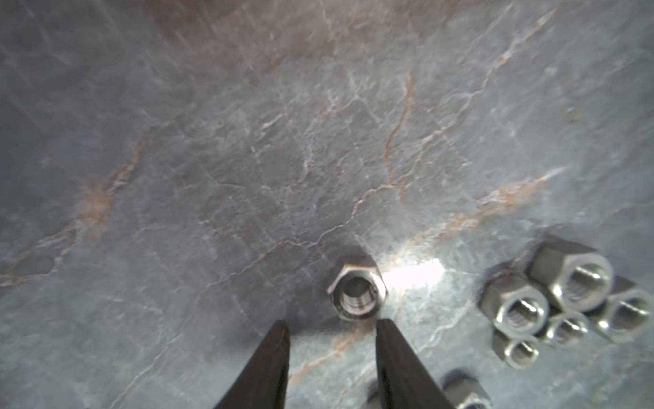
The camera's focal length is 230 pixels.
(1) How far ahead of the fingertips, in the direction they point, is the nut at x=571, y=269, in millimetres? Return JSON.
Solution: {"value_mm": 8}
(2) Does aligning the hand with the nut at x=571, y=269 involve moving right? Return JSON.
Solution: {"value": true}
